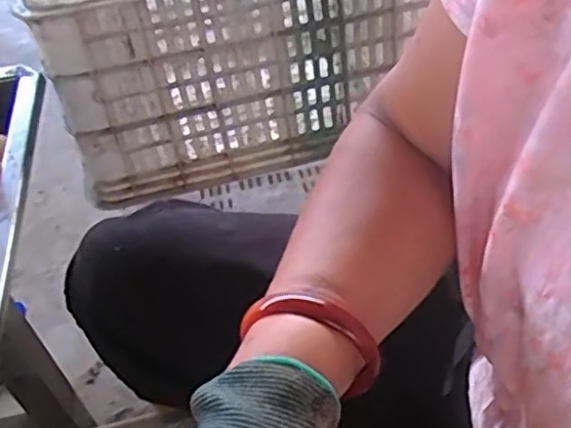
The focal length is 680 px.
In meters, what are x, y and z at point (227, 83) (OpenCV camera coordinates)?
(-0.065, -0.148, 0.767)

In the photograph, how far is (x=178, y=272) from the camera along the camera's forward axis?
20.04 inches

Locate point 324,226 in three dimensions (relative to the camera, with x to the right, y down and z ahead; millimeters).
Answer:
(20, 6, 348)

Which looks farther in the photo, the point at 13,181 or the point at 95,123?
the point at 95,123

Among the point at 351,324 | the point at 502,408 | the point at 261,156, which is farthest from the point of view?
the point at 261,156

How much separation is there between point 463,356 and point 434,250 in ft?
0.369

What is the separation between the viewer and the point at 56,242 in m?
1.162

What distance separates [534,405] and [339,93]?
542mm

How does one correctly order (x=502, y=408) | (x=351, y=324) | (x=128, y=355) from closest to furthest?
(x=351, y=324), (x=502, y=408), (x=128, y=355)

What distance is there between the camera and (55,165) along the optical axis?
1208 millimetres

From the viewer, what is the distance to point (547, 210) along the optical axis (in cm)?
28.5

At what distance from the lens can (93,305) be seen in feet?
1.713

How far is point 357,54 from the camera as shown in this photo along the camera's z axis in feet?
2.566

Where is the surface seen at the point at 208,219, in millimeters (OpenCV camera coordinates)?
(-57, 3, 515)

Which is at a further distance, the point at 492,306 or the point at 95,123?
the point at 95,123

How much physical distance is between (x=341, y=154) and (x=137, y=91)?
0.429m

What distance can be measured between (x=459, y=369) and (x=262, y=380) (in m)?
0.212

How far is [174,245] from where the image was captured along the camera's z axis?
498 millimetres

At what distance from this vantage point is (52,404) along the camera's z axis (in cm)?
84.4

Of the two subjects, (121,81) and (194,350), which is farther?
(121,81)

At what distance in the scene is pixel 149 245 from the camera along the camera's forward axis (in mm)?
503

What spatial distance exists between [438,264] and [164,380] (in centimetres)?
27.4

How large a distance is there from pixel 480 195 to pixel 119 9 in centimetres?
46.4
